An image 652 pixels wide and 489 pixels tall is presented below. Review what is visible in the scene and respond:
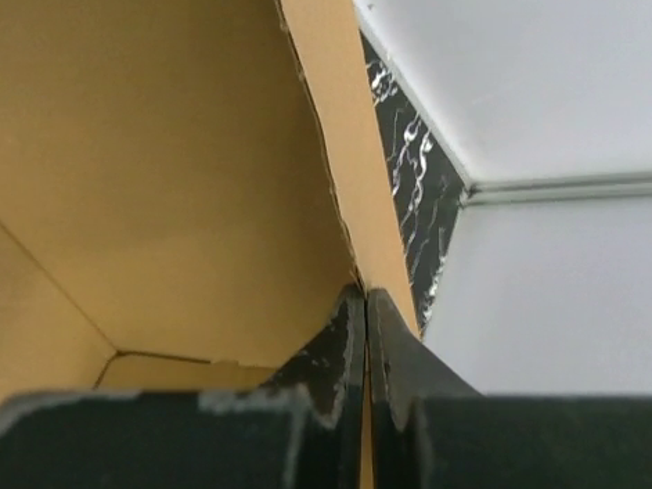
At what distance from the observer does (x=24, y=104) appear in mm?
216

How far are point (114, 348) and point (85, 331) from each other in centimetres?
2.3

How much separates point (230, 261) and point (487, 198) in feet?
2.21

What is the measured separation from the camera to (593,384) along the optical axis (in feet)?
2.04

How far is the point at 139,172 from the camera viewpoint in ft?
0.73

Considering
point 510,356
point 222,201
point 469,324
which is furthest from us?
point 469,324

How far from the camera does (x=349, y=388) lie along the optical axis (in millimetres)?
80

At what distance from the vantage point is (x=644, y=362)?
599mm

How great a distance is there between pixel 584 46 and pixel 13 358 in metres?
0.58

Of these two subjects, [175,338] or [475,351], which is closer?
[175,338]

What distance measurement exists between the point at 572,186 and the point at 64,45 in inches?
28.34

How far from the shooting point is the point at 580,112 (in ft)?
2.12

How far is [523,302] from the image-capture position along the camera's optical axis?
727 mm

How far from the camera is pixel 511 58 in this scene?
0.61 metres

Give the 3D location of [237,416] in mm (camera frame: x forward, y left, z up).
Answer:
(34, 5, -10)

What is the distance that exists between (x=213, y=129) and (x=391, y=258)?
0.08 metres

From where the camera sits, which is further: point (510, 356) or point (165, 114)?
point (510, 356)

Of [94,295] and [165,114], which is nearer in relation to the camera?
[165,114]

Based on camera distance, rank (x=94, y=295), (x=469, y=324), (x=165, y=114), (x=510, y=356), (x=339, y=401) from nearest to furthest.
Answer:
(x=339, y=401) < (x=165, y=114) < (x=94, y=295) < (x=510, y=356) < (x=469, y=324)

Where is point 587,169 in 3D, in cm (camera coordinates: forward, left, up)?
(73.4, -37.0, 10.5)

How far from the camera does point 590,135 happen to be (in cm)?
67.5

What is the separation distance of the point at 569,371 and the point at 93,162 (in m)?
0.60

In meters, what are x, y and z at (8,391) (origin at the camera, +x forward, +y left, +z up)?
(0.266, 0.147, -0.068)
